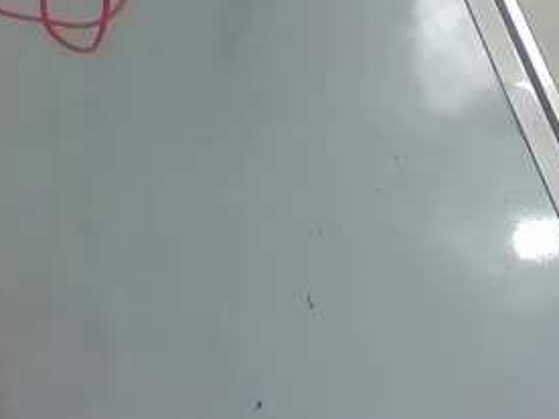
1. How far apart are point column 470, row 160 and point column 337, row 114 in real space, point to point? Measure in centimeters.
5.1 centimeters
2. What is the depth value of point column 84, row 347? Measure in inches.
15.3 inches
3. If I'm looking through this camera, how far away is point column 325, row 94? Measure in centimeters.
44.6 centimeters
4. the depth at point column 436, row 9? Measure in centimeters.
46.8 centimeters
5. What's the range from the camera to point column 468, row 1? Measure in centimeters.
47.0 centimeters
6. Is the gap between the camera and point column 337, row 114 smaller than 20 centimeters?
no
